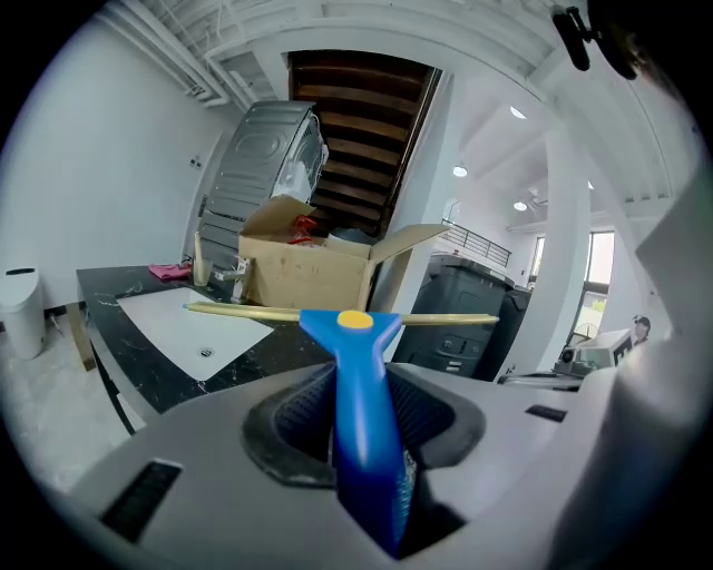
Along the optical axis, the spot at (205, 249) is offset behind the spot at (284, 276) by 28.4 cm.
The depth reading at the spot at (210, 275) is 56.2 cm.
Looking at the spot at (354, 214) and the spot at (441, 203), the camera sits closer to the spot at (441, 203).
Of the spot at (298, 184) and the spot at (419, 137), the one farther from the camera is the spot at (419, 137).
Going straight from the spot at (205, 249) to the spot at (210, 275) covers 48.4 cm.
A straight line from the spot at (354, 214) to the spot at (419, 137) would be 127.8 cm long.
